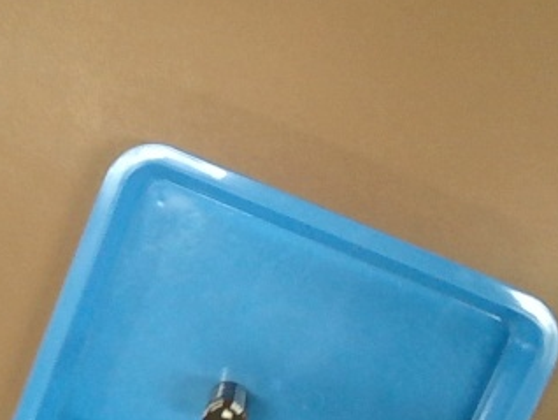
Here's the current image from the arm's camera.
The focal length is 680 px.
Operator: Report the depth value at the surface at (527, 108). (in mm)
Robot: 492 mm
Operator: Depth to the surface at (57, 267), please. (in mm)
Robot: 488 mm
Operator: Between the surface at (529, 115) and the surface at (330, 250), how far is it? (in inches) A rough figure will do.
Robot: 7 in
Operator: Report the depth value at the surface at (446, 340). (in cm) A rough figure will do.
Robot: 50 cm
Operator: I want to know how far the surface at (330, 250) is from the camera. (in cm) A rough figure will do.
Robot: 49 cm
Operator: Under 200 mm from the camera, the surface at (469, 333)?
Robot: no
